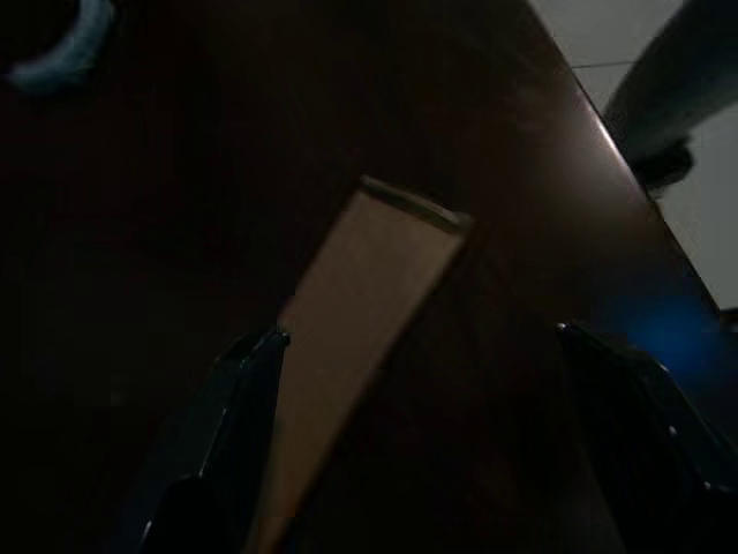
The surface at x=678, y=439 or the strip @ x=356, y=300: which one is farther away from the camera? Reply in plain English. The strip @ x=356, y=300 sits farther back.
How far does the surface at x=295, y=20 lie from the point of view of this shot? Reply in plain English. About 7.6 inches from the camera.
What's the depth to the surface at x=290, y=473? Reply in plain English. The camera is 5.3 inches from the surface at x=290, y=473.
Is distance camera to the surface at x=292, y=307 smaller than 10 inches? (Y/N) Y
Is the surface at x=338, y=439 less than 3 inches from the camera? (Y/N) N
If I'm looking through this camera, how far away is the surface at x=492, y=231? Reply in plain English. Looks like 5.8 inches.
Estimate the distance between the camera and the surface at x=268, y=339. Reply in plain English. Somewhere near 3.9 inches.
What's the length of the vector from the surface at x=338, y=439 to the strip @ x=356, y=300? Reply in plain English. My estimate is 1.7 inches.
